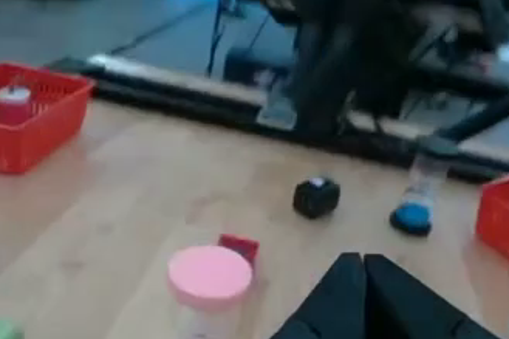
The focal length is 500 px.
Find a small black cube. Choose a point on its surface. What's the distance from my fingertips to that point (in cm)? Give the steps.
Where the fingertips would meet: at (360, 271), depth ≈ 11.0 cm
Small black cube: at (317, 191), depth ≈ 50.8 cm
Forward = object depth − fingertip depth = 50.8 − 11.0 = 39.8 cm
Right of the fingertips ≈ -0.6 cm
Down from the fingertips ≈ -1.2 cm
Straight-line distance = √(forward² + right² + down²) = √(39.8² + (-0.6)² + (-1.2)²) = 39.8 cm
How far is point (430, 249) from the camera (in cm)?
51.3
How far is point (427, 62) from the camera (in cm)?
98.4
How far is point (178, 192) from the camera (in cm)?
50.9
